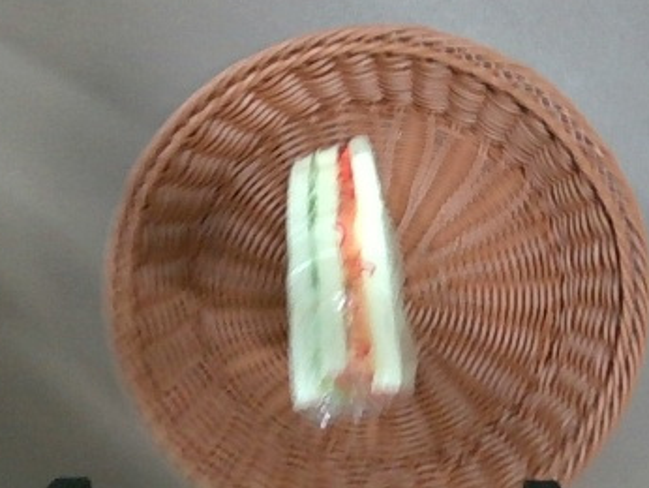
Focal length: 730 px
<question>Does the sandwich have a width larger than 40 mm?
1. Yes
2. No</question>
<answer>1</answer>
<question>Seen from the camera, which is farther off, the basket or the sandwich?
1. the sandwich
2. the basket</question>
<answer>2</answer>
